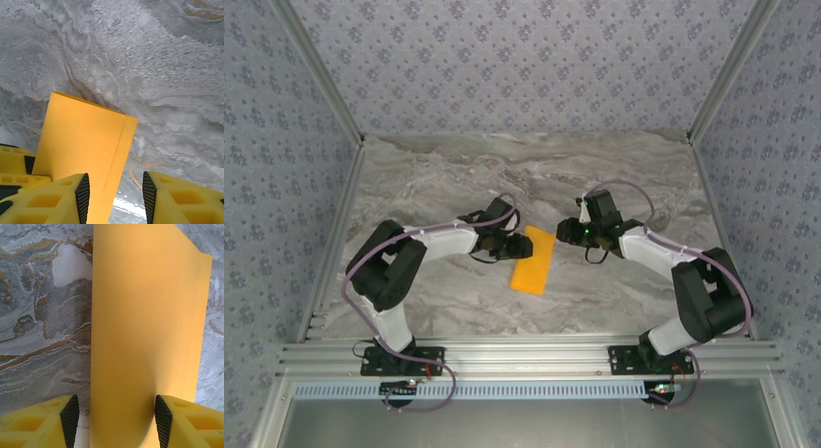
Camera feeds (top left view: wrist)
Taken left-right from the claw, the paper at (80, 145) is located 0.031 meters left.
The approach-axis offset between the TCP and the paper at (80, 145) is 0.070 meters.
